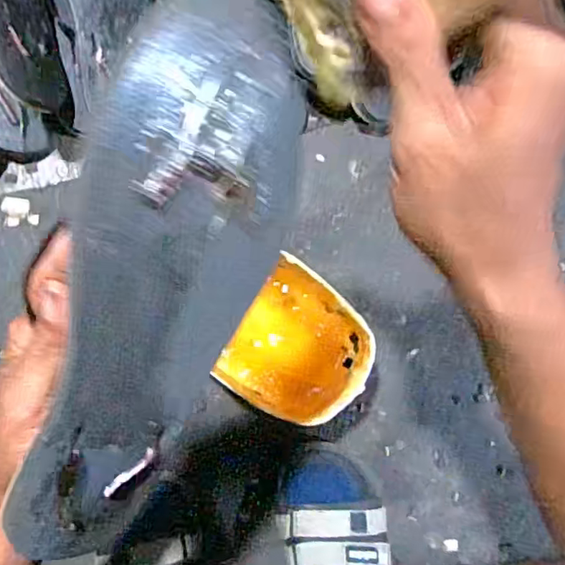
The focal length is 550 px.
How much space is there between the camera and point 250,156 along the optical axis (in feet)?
0.749

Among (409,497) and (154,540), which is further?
(409,497)

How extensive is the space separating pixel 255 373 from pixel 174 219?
354mm

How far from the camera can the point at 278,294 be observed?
0.562 m

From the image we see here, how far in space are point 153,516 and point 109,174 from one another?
41.4 cm

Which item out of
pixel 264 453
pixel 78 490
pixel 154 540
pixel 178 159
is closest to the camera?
pixel 178 159

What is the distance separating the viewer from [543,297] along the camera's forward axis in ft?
0.836

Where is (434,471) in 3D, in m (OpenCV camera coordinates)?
(0.160, 0.204, 0.592)

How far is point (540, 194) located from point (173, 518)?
0.432 metres

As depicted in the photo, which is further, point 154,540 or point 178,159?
point 154,540

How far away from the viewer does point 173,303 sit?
0.236 meters

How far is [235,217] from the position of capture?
0.234 meters

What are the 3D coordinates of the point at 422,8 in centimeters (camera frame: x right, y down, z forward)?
(4.6, -9.2, 21.7)

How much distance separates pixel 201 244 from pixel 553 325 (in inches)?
6.11

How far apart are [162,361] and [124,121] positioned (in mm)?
103

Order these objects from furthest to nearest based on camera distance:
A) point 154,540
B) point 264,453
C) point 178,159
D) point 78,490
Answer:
point 264,453
point 154,540
point 78,490
point 178,159

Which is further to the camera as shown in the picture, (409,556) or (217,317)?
(409,556)

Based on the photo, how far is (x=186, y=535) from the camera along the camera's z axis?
19.95 inches

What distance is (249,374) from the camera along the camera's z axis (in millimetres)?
550

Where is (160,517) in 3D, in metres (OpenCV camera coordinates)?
(-0.120, 0.233, 0.507)

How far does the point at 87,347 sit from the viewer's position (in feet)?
0.707

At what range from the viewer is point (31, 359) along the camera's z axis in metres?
0.230

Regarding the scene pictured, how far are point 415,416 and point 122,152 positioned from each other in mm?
482
